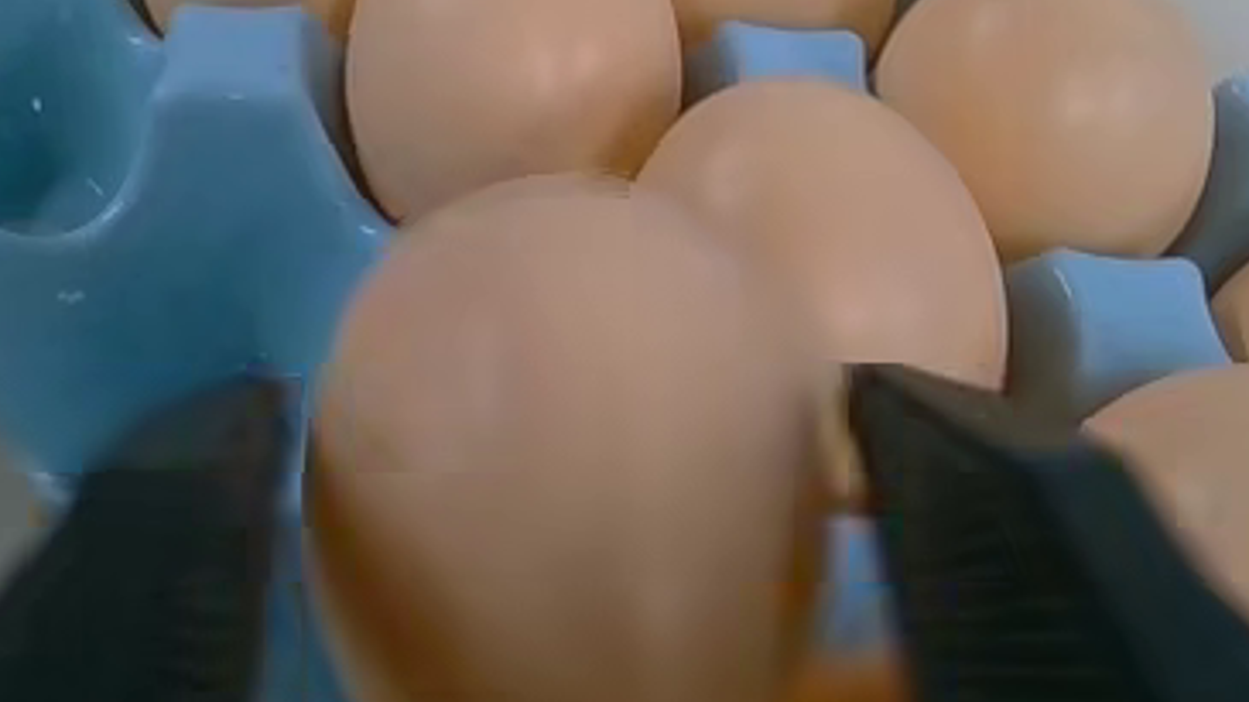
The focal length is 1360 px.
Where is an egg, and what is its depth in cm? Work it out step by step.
Position in the image: (562, 443)
Edge pixels: (309, 510), (819, 510)
Span in the image = 819 − 309 = 510 px
Physical span ≈ 3.6 cm
Depth = focal length × physical span ÷ span in the image = 1360 × 3.6 ÷ 510 = 9.6 cm
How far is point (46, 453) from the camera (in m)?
0.135
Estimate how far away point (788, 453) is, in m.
0.097
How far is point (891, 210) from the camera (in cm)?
13.7
